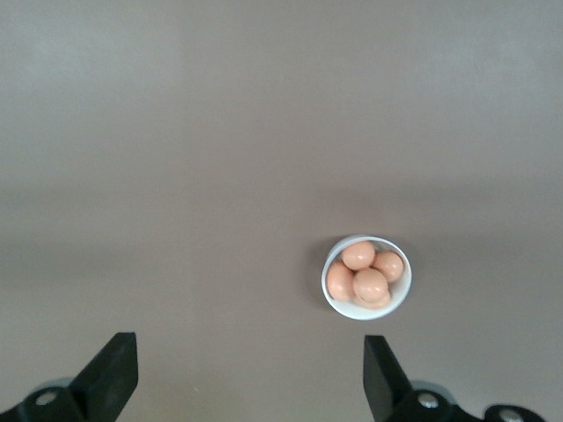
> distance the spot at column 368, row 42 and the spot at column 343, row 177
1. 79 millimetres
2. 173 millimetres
2
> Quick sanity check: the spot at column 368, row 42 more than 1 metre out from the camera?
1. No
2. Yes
1
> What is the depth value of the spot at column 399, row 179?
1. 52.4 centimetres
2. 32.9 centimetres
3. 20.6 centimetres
1
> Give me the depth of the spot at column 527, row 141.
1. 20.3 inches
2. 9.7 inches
1
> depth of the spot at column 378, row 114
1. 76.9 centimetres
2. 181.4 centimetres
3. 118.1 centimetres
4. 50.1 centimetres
4
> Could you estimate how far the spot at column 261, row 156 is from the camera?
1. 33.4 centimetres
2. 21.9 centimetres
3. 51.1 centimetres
3
